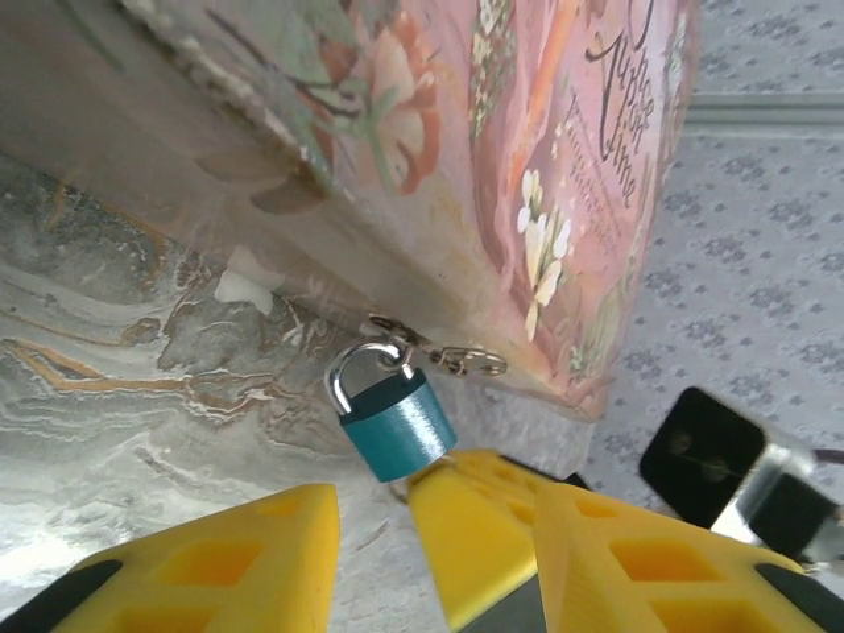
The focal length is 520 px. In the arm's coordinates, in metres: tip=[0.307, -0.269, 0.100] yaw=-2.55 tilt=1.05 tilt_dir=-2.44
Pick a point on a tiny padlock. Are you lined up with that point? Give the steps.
Tiny padlock: pixel (397, 425)
Where the gripper would land if it went straight down: (153, 396)
Error right in the image: about 0.028 m
Error up in the image: about -0.005 m
Image right, in the arm's axes = (cos(yaw), sin(yaw)) = (cos(-2.55), sin(-2.55)) = (-0.830, -0.558)
Image up, in the arm's axes = (-sin(yaw), cos(yaw)) = (0.558, -0.830)
Move = error right * image right + error up * image up = 0.028 * (-0.830, -0.558) + (-0.005) * (0.558, -0.830) = (-0.026, -0.011) m
Goal = tip + move = (0.307, -0.269) + (-0.026, -0.011) = (0.281, -0.280) m
Distance to move = sqrt((-0.026)^2 + (-0.011)^2) = 0.028 m
Lined up (within 0.02 m)? 0.028 >= 0.02, so no
